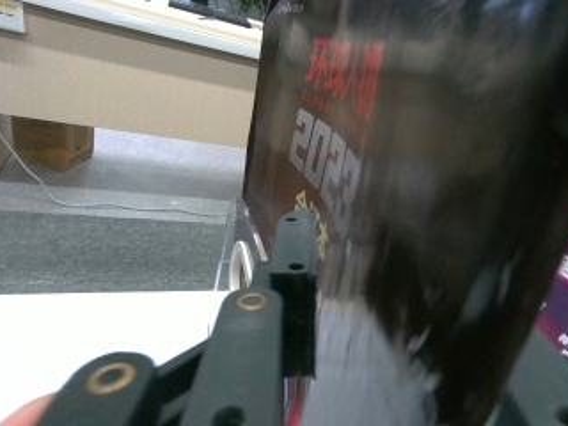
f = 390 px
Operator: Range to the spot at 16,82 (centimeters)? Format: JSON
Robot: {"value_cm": 123}
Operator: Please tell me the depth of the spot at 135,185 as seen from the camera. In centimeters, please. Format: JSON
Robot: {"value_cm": 174}
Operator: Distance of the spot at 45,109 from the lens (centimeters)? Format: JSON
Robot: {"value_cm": 130}
